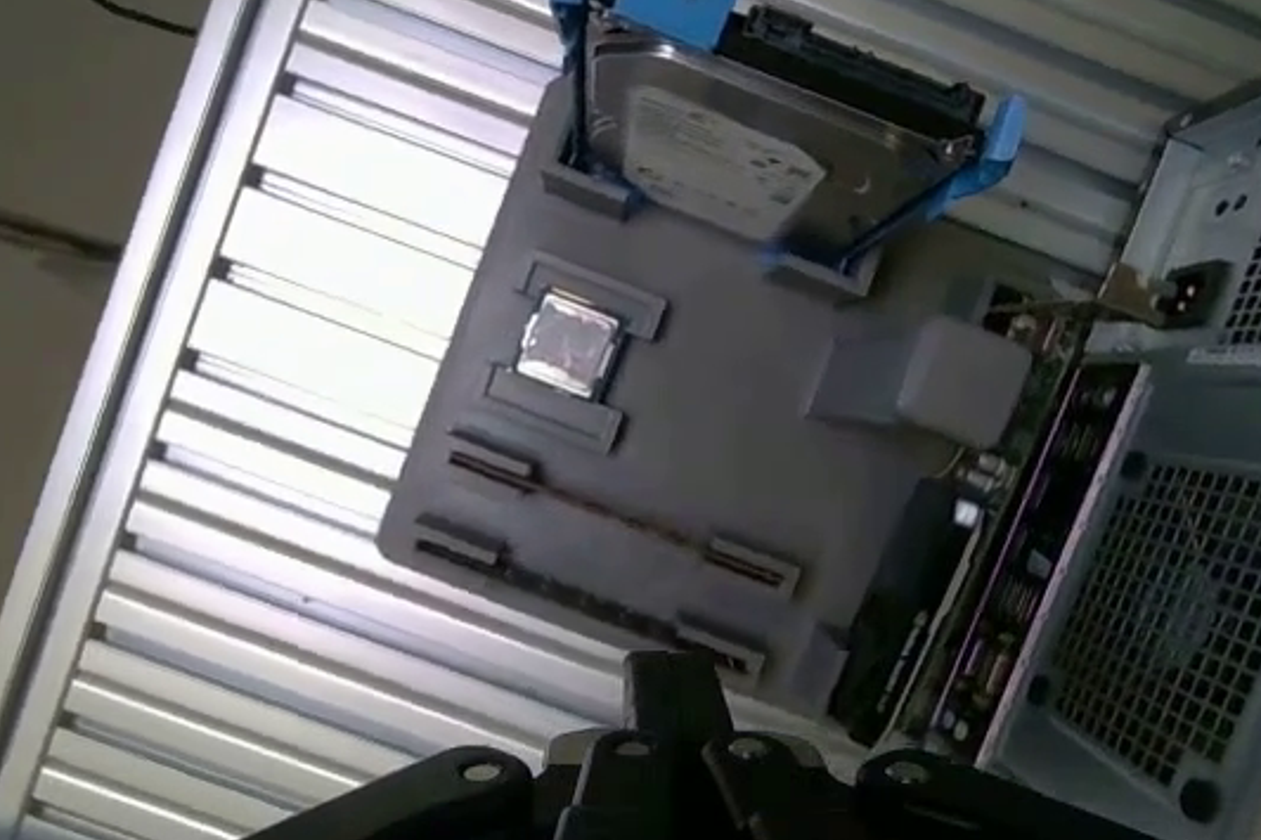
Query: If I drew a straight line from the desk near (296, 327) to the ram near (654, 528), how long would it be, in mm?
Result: 165mm
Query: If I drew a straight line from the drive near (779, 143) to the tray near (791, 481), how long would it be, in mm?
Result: 157mm
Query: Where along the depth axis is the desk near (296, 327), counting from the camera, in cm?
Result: 38cm
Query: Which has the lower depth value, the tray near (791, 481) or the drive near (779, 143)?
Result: the drive
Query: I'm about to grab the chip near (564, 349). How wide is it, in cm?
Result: 4cm
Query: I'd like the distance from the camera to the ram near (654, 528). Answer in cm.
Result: 37cm
